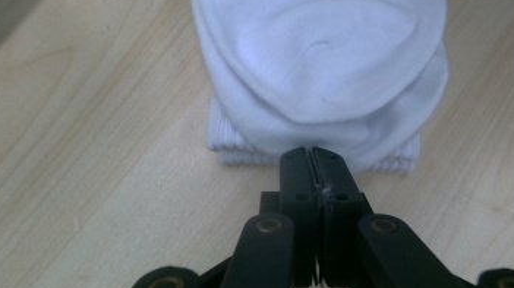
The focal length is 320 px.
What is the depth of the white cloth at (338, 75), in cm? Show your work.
Real size ~ 7.3 cm
Edges: (211, 75), (447, 75)
Size in the image = 447 - 211 = 236 px
Depth = focal length * real size / size in the image = 320 * 7.3 / 236 = 9.9 cm
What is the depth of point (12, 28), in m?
0.12
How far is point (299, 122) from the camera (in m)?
0.09
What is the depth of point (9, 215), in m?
0.11
